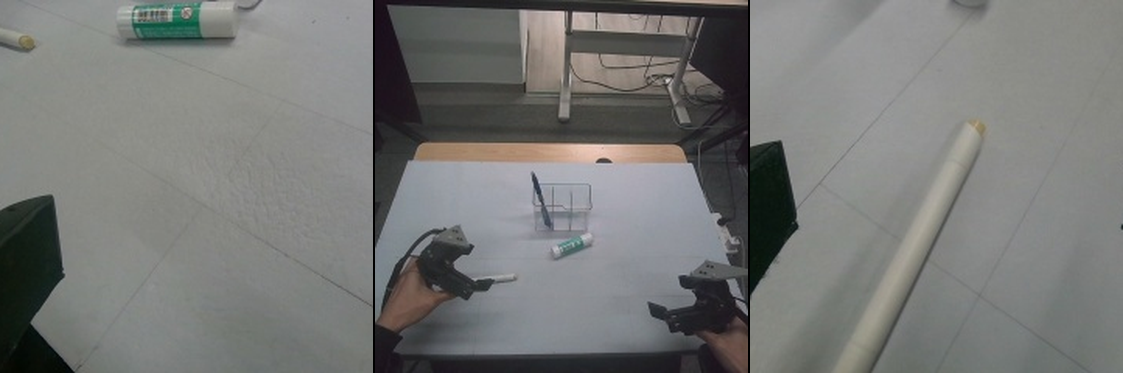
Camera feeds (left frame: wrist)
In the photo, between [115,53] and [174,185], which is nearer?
[174,185]

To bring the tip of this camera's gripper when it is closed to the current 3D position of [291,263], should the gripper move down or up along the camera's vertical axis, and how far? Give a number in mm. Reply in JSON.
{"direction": "down", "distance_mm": 34}

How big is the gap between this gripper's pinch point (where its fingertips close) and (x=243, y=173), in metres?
0.098

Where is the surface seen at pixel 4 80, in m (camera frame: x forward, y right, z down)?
(0.300, -0.161, -0.094)

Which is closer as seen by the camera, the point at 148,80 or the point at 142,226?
the point at 142,226

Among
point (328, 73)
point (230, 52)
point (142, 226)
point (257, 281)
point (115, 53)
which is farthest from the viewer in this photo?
point (115, 53)

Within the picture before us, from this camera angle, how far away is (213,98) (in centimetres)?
24.0

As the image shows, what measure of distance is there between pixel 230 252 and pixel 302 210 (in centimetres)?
4.6

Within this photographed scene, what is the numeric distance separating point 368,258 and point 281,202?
0.171ft

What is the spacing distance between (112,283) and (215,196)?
0.252ft

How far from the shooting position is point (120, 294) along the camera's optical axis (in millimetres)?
185

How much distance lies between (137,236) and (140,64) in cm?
14.8

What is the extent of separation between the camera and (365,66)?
228 mm

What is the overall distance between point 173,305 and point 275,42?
20.4 cm

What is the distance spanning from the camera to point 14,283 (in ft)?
0.232

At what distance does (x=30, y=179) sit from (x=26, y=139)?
0.039m

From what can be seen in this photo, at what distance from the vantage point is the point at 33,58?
307 millimetres

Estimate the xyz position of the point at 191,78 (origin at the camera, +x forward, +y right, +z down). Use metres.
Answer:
(0.254, 0.004, -0.081)

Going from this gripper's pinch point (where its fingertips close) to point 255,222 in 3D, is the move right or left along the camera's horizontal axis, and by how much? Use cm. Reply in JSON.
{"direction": "right", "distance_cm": 2.7}

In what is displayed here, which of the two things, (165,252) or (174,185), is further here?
(174,185)

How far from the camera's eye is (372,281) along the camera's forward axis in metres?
0.162

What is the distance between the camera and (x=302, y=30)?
257 millimetres

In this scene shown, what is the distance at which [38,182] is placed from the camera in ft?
0.771

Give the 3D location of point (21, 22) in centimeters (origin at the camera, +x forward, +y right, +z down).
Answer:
(34.3, -16.7, -16.5)

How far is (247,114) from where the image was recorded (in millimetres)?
227

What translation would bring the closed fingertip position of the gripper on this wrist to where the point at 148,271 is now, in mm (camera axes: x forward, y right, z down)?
(76, -33, 41)

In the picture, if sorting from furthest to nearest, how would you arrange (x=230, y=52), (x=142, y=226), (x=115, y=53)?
(x=115, y=53)
(x=230, y=52)
(x=142, y=226)
